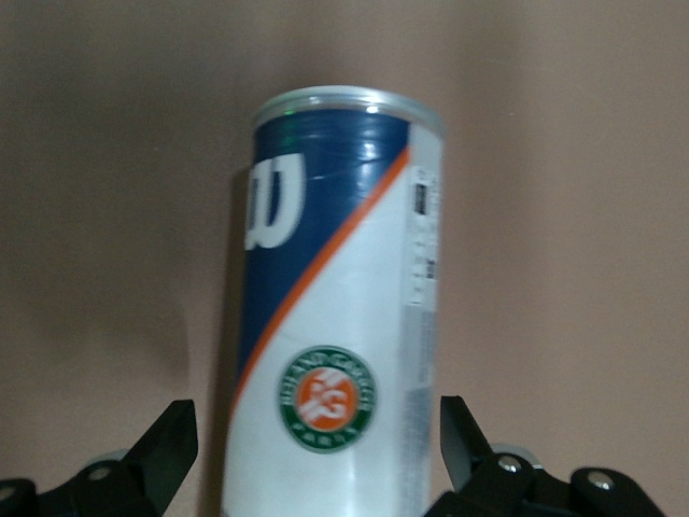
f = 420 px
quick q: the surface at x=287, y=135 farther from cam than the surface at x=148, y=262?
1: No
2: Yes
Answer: 1: No
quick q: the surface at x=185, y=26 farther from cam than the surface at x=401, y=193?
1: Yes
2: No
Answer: 1: Yes
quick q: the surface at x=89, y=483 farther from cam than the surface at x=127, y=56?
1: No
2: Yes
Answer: 1: No
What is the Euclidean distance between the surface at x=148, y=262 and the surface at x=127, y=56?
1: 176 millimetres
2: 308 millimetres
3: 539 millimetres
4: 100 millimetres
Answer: 4: 100 millimetres
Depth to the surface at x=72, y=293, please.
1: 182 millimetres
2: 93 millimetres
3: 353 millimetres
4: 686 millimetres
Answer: 1: 182 millimetres
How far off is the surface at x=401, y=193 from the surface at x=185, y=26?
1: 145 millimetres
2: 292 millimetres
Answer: 1: 145 millimetres
